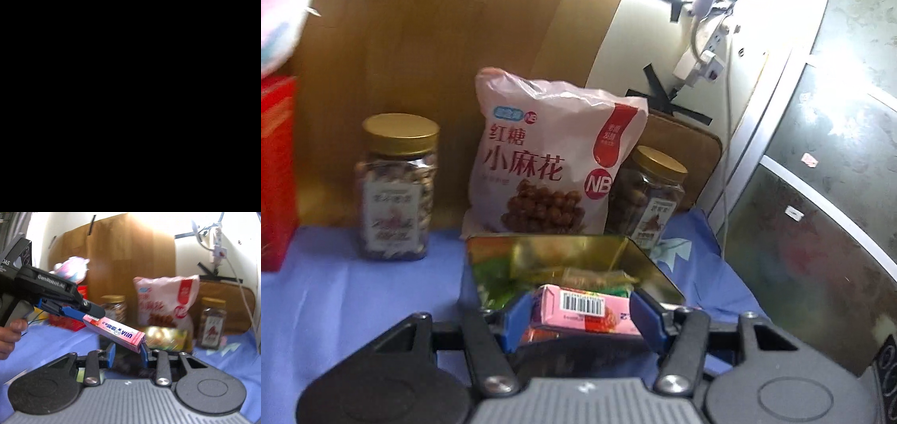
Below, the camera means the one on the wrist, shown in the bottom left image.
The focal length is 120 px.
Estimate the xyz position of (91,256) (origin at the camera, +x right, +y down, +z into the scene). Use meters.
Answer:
(-0.173, -0.295, 0.527)

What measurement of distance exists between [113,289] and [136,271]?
13.3cm

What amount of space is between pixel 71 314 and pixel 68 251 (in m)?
0.558

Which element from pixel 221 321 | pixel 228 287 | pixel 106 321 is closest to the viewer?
pixel 106 321

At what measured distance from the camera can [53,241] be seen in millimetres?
593

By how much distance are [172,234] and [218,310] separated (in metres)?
0.335

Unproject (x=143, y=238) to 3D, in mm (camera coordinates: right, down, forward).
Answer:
(69, -315, 420)

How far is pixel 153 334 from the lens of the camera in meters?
0.281

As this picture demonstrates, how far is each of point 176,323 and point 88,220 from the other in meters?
0.669

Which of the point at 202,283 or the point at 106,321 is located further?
the point at 202,283

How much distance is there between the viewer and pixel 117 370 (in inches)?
10.34

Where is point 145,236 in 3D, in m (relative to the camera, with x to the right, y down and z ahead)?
(0.075, -0.324, 0.415)

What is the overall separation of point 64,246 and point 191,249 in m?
0.668

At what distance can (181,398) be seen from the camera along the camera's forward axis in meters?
0.041

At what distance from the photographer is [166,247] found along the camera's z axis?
1.331 ft

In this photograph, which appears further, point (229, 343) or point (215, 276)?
point (215, 276)

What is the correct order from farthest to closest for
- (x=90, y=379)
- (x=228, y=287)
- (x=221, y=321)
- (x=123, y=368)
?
1. (x=228, y=287)
2. (x=221, y=321)
3. (x=123, y=368)
4. (x=90, y=379)

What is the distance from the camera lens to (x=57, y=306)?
194 millimetres

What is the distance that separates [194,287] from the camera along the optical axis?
36.1 cm

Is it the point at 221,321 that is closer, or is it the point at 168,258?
the point at 221,321

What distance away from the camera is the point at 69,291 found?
0.124 m

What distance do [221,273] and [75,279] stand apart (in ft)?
2.007

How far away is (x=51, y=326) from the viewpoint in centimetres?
51.2
